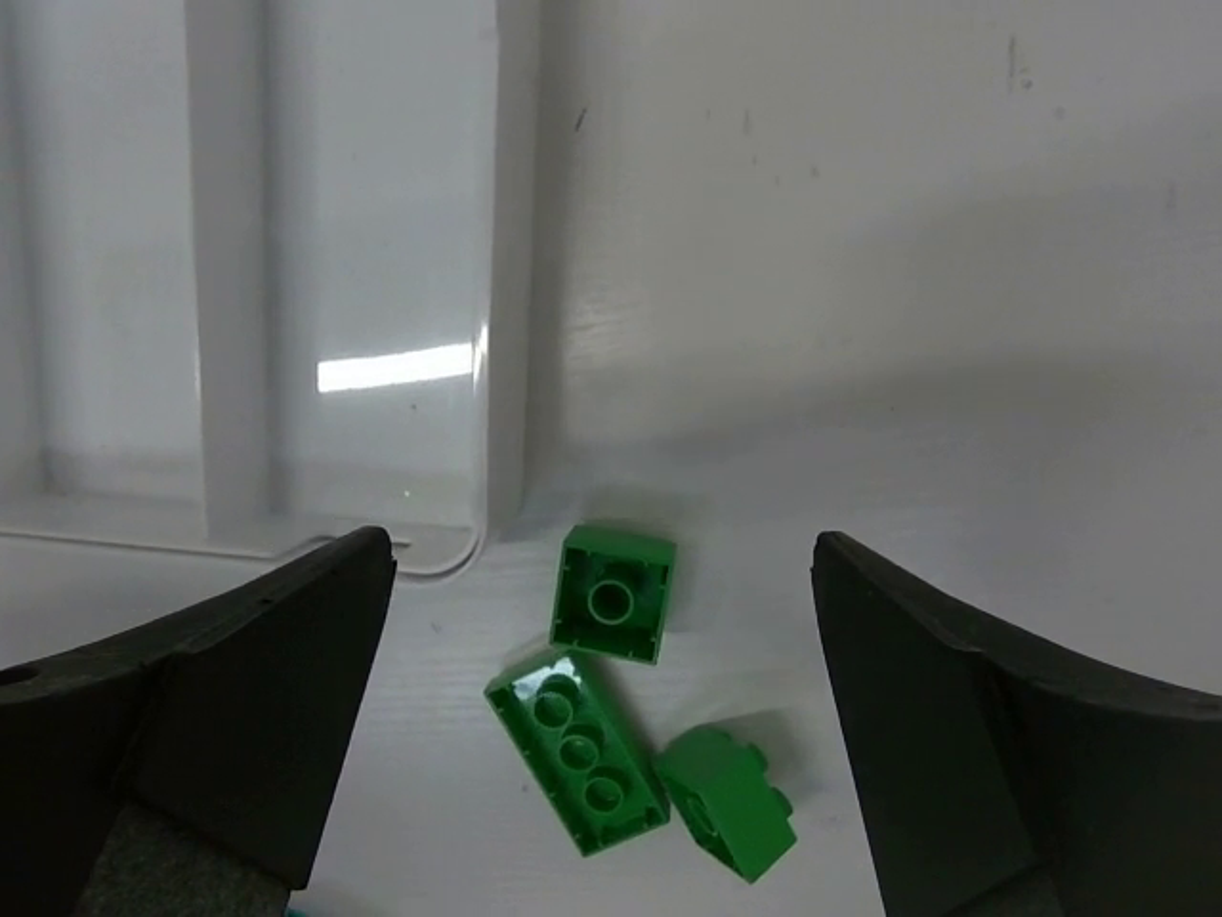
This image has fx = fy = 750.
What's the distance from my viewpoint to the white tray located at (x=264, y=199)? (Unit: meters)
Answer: 0.219 meters
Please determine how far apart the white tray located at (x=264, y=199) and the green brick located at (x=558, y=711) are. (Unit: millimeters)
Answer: 179 millimeters
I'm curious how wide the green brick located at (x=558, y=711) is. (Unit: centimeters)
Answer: 3.4 centimeters
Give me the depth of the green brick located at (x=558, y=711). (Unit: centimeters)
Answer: 23.6 centimeters
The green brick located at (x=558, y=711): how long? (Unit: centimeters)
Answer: 6.5 centimeters
